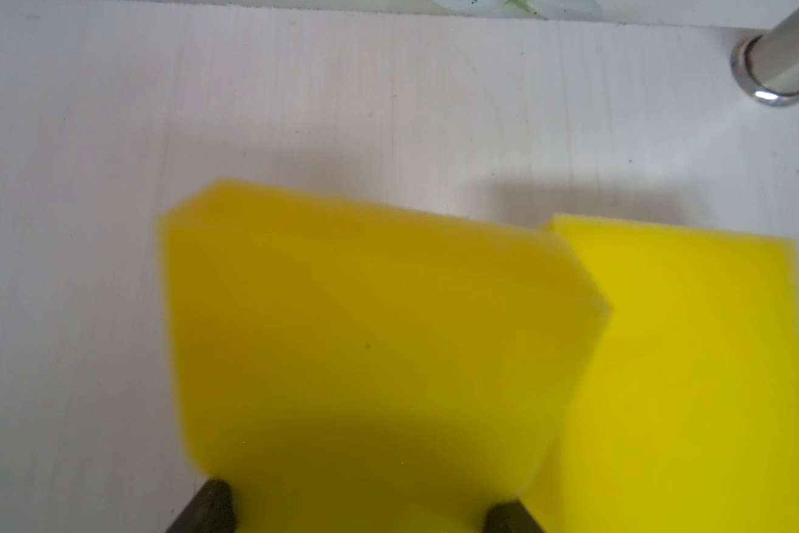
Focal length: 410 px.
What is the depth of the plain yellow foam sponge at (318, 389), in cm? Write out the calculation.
Physical size: about 6.8 cm
Edge pixels: (175, 366), (557, 428)
Size in the image = sqrt((557 - 175)^2 + (428 - 366)^2) = 387 px
Depth = focal length * physical size / size in the image = 410 * 6.8 / 387 = 7.2 cm
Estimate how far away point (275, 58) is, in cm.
16.3
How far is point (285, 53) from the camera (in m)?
0.163
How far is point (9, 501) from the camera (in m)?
0.125
